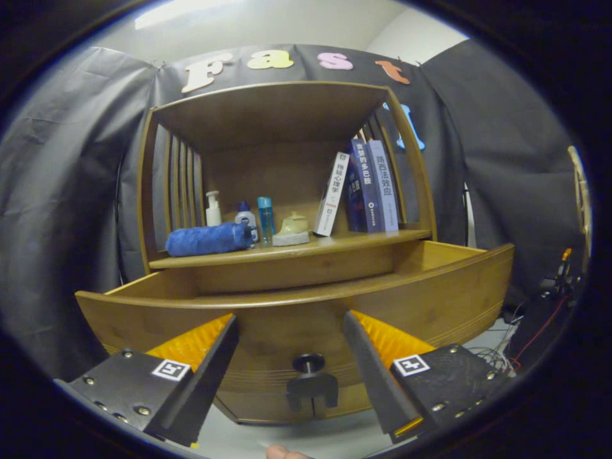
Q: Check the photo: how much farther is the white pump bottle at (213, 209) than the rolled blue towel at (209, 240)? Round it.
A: 8 in.
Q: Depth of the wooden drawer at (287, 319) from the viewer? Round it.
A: 6 in.
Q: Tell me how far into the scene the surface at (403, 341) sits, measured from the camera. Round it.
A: 4 in.
